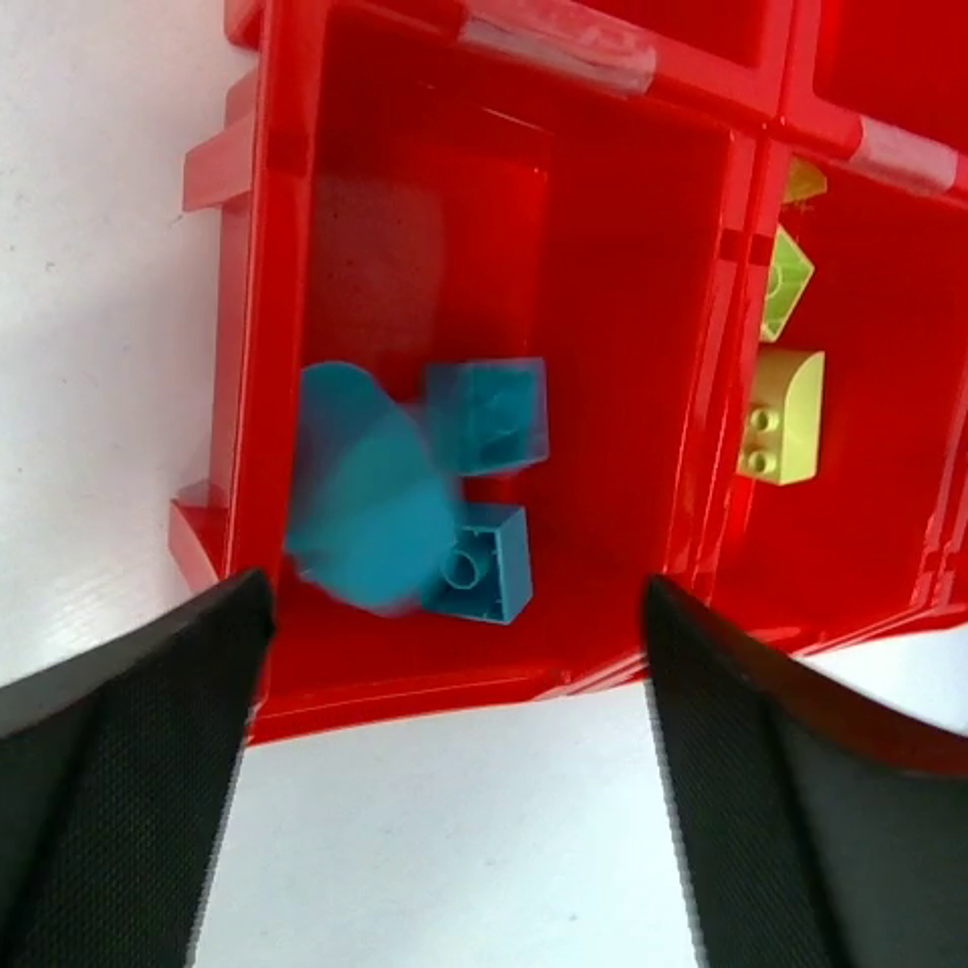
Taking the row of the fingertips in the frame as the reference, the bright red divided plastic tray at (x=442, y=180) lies above it.
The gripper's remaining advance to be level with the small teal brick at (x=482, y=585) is 2 inches.
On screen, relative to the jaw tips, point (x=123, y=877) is lower.
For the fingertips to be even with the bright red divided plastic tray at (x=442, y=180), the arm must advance 5 inches.
